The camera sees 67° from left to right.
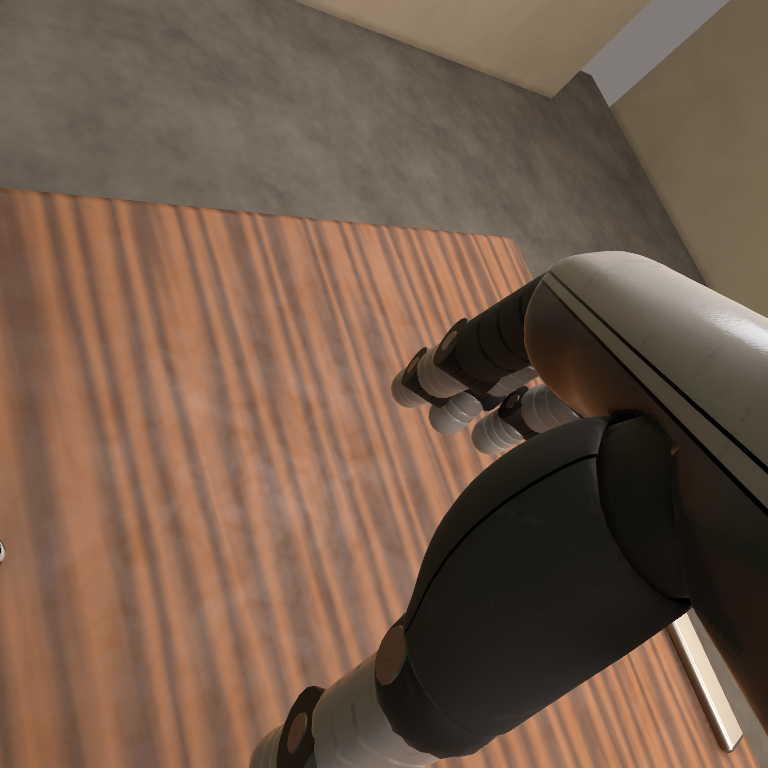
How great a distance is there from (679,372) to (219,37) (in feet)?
7.79

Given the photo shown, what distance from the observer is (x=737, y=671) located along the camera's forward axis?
3.17 inches

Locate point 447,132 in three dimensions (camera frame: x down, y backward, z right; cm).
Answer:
(-116.6, -269.8, 29.4)

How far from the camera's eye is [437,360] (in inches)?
8.98

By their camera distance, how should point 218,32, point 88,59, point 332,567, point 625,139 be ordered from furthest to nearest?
1. point 625,139
2. point 218,32
3. point 88,59
4. point 332,567

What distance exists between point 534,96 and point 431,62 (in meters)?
0.90

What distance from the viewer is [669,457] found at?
9.4cm

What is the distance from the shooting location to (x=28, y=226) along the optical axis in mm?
524

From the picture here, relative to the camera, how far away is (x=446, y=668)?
115 mm

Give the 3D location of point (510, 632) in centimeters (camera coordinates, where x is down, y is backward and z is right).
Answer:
(4.5, -10.4, 2.3)

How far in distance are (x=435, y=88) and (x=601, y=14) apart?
1103mm

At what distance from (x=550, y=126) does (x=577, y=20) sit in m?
0.54

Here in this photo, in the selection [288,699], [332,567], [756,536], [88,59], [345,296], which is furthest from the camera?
[88,59]

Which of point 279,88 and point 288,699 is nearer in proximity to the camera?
point 288,699

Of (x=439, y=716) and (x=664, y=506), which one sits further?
(x=439, y=716)

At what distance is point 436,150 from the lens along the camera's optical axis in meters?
2.57

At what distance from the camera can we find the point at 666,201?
3996 millimetres

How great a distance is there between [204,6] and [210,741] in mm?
2343

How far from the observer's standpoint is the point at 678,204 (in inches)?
155.12

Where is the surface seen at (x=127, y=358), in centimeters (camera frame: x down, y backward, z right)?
(-2.3, -52.6, -23.2)

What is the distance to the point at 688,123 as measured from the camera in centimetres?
384.1

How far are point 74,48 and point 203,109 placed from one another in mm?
372

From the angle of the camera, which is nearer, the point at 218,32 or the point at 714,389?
the point at 714,389
